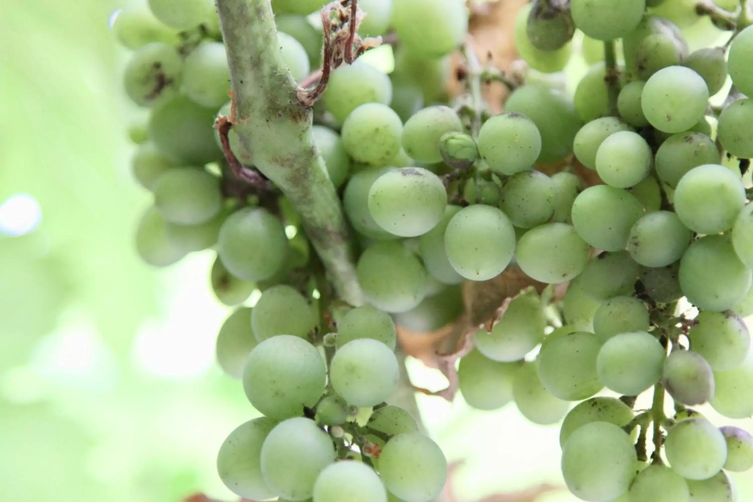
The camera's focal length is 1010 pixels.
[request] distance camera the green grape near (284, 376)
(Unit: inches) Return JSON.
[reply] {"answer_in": 7.1}
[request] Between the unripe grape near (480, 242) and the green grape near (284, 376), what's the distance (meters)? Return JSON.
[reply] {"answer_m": 0.043}
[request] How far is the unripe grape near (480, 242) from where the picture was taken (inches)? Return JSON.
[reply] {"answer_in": 7.2}
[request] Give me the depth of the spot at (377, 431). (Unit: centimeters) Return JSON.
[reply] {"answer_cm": 18.7}
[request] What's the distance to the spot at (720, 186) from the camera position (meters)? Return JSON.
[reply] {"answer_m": 0.169}
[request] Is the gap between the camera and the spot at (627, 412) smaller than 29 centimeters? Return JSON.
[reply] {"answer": true}
